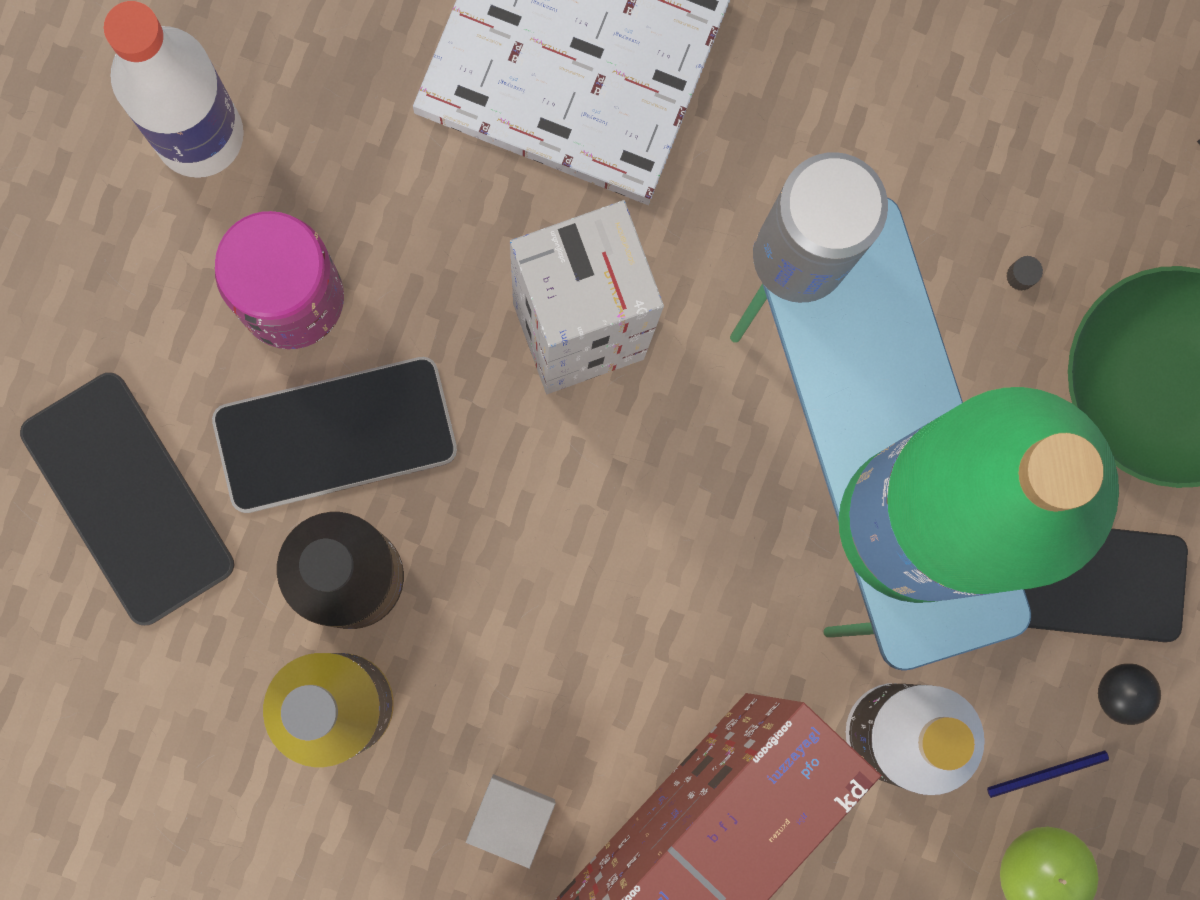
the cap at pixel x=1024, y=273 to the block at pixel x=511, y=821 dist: 1.6 feet
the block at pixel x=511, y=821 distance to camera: 4.2 feet
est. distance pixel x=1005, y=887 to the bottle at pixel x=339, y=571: 1.6 feet
